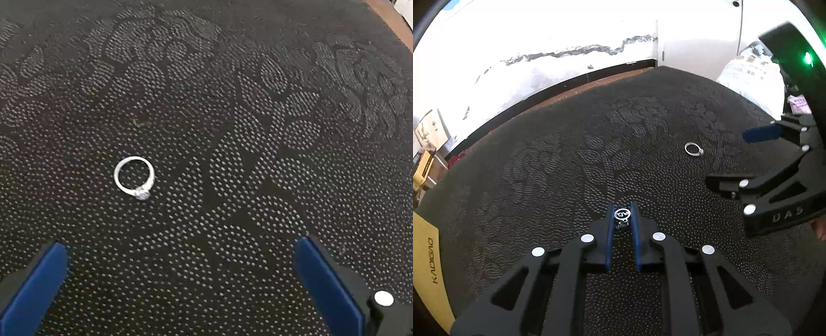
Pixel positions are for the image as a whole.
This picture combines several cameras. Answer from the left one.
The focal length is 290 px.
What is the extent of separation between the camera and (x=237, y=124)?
0.502 feet

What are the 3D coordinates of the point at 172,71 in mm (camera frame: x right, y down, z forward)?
(-20, -59, 165)

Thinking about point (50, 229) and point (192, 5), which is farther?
point (192, 5)

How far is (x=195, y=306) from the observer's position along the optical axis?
0.112m

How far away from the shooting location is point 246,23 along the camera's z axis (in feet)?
0.633

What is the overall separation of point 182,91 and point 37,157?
0.090m

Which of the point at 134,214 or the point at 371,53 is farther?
the point at 371,53

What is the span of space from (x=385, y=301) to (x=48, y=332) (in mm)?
134

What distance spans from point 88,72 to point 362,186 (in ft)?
0.581

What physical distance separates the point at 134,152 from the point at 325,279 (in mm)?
104

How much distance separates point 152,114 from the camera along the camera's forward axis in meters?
0.150

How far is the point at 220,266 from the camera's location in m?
0.121

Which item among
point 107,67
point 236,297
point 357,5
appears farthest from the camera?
point 357,5

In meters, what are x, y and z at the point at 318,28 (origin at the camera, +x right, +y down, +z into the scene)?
(0.096, -0.115, 0.203)

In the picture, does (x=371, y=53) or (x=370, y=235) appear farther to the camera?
(x=371, y=53)

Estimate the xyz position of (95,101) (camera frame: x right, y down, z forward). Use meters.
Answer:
(-0.063, -0.038, 0.150)

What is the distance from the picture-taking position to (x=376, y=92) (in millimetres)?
181

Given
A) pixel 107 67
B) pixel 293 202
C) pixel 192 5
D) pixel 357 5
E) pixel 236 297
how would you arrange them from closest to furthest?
pixel 236 297 → pixel 293 202 → pixel 107 67 → pixel 192 5 → pixel 357 5

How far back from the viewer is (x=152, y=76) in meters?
0.161

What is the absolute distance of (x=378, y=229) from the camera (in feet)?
0.442

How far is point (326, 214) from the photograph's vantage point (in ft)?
0.448

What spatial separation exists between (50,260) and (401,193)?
18.9cm
